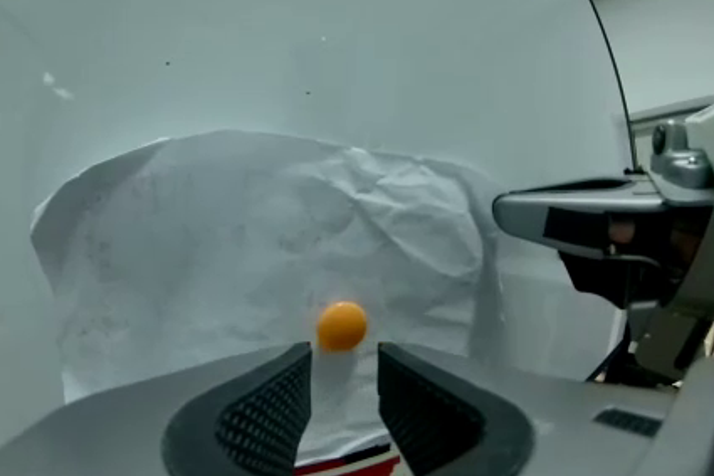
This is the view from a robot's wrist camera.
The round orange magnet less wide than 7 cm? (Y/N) Y
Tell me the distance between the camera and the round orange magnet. The round orange magnet sits about 14 cm away.
